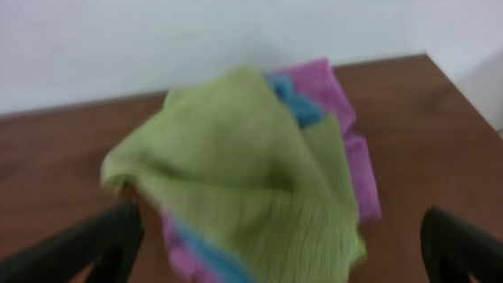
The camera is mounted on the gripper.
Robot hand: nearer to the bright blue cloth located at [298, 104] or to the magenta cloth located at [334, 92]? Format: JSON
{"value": "bright blue cloth"}
